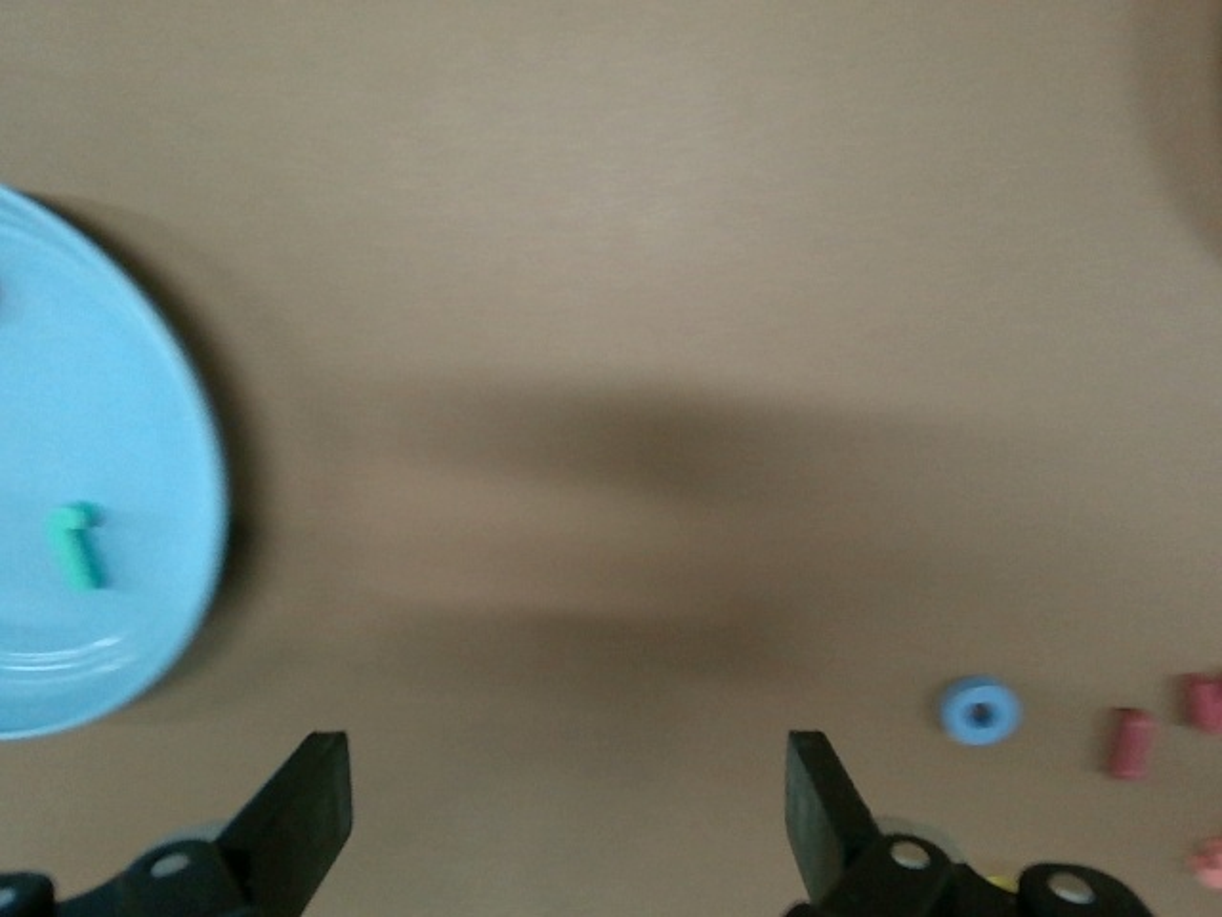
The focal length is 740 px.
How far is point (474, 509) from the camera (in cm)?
26.6
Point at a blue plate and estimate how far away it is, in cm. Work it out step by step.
Location: (111, 463)
Edge pixels: (113, 264), (113, 709)
Size in pixels = 709 - 264 = 445 px
True size ≈ 15.2 cm
Distance = focal length · true size / size in pixels = 740 · 15.2 / 445 = 25.3 cm
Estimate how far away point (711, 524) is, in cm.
26.6
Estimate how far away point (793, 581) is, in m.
0.270
